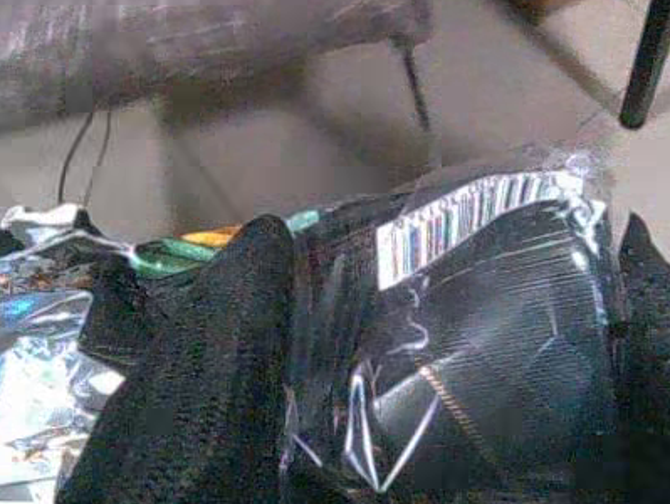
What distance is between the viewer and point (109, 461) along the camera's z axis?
6.4 cm

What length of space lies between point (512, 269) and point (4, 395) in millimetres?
73

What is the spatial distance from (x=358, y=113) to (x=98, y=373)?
758 mm

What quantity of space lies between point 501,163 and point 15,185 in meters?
0.90

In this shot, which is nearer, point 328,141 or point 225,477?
point 225,477

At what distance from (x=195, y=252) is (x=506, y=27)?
0.80 meters

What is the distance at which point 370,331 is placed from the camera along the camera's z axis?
86 mm

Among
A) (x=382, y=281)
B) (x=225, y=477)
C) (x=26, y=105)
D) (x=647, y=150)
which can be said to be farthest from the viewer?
(x=647, y=150)

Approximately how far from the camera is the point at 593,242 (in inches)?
3.14

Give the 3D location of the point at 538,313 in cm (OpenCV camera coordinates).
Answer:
(2.3, 0.7, 7.8)

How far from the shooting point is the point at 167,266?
116mm

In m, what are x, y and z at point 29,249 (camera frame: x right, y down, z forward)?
(-0.052, -0.001, 0.119)

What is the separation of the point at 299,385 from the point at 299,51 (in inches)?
13.77

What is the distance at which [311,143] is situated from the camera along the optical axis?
831mm

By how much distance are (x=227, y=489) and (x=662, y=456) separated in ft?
0.14

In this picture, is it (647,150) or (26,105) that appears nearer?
(26,105)

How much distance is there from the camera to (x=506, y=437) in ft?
0.26

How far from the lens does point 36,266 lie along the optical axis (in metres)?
0.11

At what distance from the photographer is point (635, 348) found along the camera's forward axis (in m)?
0.07

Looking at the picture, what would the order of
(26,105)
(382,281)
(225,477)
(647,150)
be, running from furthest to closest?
(647,150) > (26,105) > (382,281) > (225,477)

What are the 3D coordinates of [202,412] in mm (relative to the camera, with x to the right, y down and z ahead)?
(-12, 15, 66)

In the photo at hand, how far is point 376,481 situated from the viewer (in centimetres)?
8.1

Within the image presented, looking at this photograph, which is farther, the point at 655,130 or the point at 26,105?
the point at 655,130
